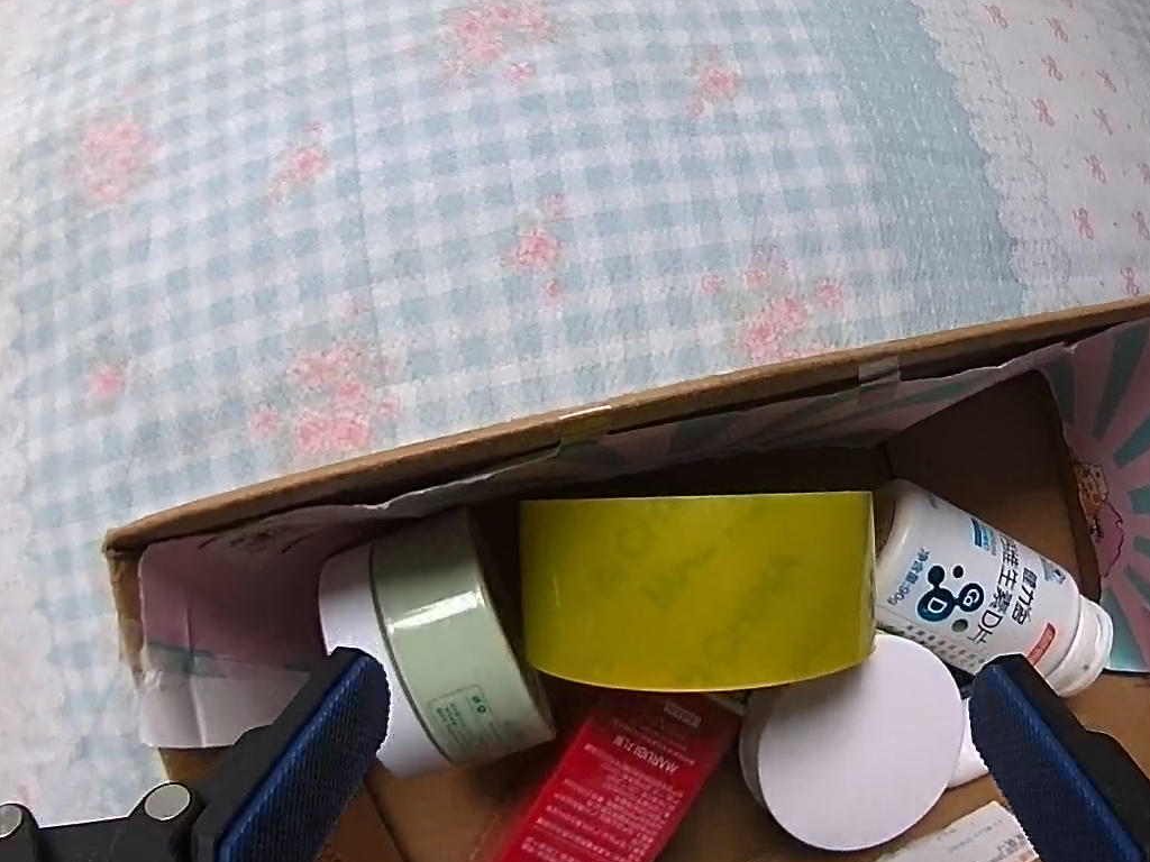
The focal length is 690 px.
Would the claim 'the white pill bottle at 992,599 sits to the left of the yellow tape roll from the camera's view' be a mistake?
yes
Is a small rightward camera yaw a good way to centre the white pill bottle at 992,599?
yes
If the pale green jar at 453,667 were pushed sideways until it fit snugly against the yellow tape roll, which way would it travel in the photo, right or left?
right
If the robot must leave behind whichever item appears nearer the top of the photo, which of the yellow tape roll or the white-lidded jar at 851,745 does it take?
the white-lidded jar
